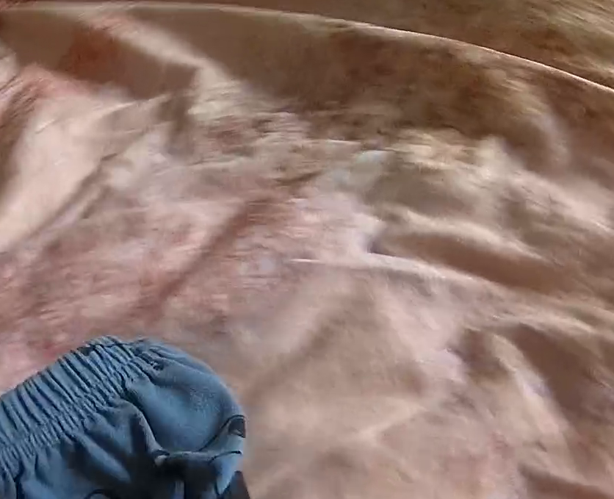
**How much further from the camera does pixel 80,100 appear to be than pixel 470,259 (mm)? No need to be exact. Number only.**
134

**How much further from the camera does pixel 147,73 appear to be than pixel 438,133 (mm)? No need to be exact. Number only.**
91

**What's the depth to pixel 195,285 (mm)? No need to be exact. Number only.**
222

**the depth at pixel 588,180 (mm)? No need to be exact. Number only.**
225

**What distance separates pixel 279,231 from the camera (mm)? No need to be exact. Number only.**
232

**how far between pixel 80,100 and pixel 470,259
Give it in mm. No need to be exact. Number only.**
276

